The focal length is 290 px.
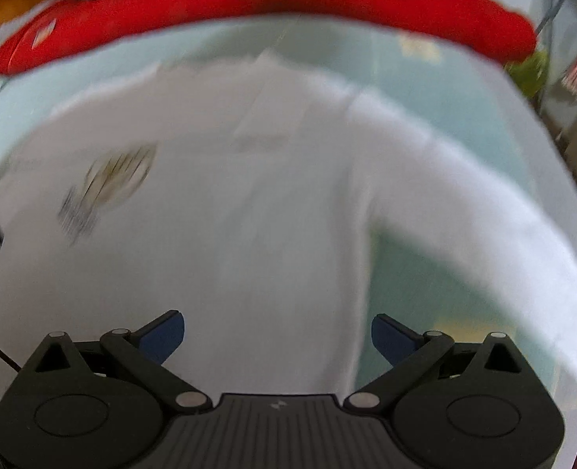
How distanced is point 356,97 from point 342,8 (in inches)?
13.10

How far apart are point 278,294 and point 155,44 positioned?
0.594m

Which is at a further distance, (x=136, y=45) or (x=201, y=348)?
(x=136, y=45)

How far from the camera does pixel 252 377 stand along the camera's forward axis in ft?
0.520

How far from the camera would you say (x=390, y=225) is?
214 mm

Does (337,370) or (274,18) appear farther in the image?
(274,18)

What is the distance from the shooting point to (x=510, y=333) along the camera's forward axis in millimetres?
166

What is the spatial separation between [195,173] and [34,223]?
19.1 centimetres

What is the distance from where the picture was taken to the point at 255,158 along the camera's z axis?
24.8cm

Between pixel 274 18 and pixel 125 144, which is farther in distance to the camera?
pixel 274 18

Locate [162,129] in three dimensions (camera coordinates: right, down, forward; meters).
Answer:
(-0.132, -0.112, 0.276)

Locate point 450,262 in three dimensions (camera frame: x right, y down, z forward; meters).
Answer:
(0.123, 0.020, 0.198)

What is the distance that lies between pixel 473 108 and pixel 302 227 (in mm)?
322

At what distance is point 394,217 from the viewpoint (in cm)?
21.8

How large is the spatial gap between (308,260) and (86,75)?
61.9 centimetres

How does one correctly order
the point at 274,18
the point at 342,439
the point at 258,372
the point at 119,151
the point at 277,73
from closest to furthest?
1. the point at 342,439
2. the point at 258,372
3. the point at 119,151
4. the point at 277,73
5. the point at 274,18

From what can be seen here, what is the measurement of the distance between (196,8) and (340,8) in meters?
0.304

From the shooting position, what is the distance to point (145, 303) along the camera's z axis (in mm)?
181

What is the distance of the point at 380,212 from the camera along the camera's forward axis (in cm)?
21.9

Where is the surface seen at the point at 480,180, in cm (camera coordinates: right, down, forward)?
(19.2, -5.6, 24.5)

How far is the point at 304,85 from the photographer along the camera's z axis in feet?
1.034

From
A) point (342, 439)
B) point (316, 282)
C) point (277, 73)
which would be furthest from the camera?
point (277, 73)

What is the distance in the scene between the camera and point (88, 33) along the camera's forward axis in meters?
0.507
